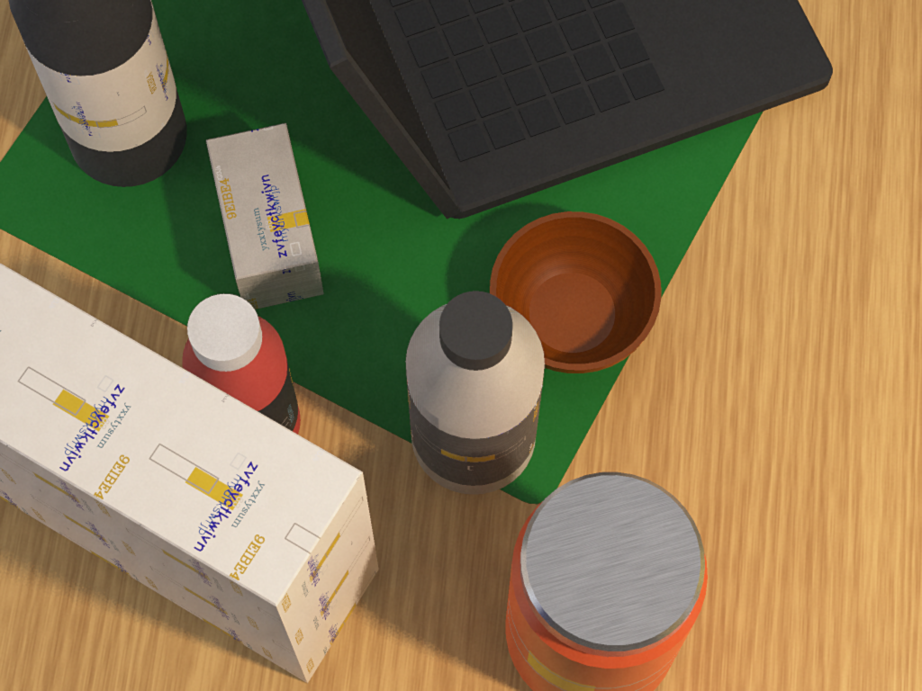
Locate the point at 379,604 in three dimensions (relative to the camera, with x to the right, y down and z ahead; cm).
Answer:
(-3.8, 12.0, 87.7)

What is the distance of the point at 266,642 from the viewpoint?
0.821 metres

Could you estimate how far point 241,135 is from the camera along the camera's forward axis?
915 millimetres

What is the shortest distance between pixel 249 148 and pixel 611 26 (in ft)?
0.656

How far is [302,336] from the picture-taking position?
923 mm

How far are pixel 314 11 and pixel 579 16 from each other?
0.243m

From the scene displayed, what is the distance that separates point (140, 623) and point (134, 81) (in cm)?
25.0

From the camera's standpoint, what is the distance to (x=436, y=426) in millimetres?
815

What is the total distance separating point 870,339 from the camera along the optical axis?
3.030 ft

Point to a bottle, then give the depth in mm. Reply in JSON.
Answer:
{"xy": [241, 357], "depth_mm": 789}

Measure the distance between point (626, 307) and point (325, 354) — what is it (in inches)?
5.83

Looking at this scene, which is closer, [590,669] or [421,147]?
[590,669]

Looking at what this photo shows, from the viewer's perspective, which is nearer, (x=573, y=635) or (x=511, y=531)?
(x=573, y=635)

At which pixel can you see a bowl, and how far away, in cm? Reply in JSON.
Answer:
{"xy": [580, 289], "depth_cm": 92.8}

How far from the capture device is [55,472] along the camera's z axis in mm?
734

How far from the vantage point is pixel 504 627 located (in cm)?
87.3

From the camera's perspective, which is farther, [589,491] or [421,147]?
[421,147]

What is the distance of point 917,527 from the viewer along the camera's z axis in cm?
89.0

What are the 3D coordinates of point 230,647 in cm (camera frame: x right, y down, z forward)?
(-10.6, 13.9, 87.0)
